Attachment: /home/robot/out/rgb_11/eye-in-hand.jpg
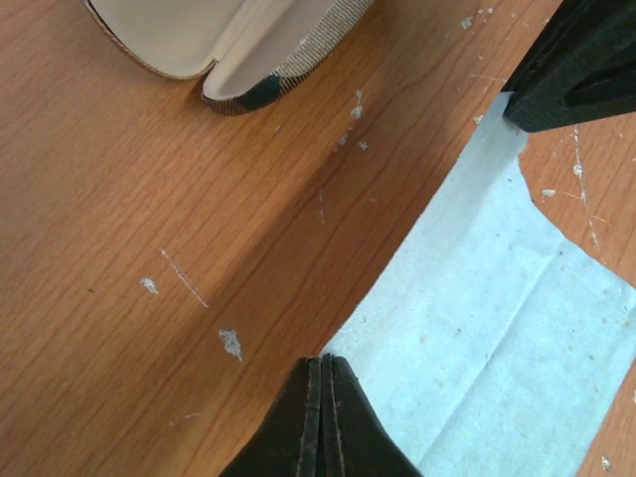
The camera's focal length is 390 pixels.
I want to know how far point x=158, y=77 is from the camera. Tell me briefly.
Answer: Point x=158, y=77 sits about 17.1 cm away.
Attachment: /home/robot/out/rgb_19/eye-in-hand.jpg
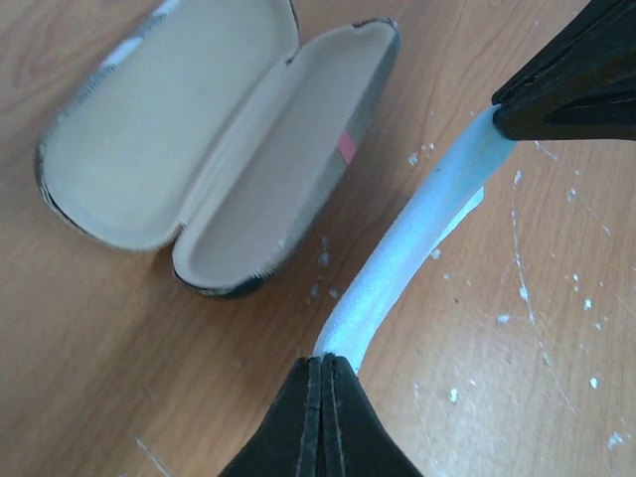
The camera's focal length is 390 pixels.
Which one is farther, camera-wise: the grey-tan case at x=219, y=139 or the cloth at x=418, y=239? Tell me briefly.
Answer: Looks like the grey-tan case.
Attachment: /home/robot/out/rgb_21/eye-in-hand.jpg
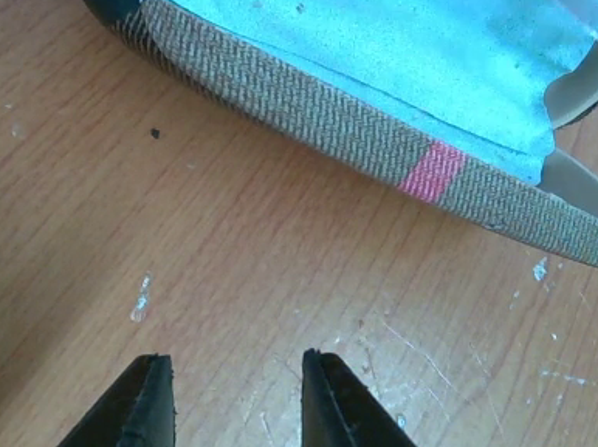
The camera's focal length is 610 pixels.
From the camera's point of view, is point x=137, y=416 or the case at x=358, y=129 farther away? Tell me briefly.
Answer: The case at x=358, y=129 lies farther out.
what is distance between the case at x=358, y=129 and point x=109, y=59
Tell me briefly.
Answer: Looks like 6.0 cm.
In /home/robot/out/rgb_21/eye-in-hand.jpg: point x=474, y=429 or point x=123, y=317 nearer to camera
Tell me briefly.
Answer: I'd say point x=123, y=317.
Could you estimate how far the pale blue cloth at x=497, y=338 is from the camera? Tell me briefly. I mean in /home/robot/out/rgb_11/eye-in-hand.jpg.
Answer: It's roughly 15.7 cm from the lens.
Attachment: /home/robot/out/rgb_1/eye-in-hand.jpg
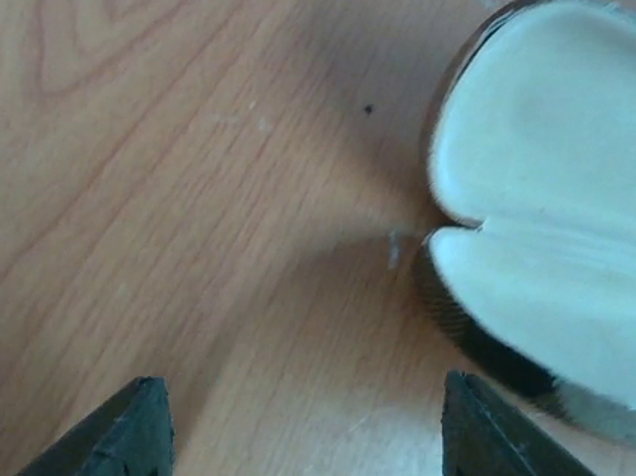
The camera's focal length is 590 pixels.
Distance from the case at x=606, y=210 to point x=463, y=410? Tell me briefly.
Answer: It comes to 11.0 cm.
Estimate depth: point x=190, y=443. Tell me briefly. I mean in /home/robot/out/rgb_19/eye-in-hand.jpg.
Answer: Roughly 14.5 cm.
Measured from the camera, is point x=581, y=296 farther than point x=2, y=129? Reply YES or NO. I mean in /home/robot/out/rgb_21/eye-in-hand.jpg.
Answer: YES
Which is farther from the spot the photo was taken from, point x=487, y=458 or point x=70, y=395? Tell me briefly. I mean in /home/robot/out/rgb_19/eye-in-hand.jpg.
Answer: The more distant is point x=487, y=458.
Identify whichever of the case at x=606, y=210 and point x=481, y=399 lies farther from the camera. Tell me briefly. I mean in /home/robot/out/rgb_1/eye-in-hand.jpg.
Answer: That's the case at x=606, y=210.
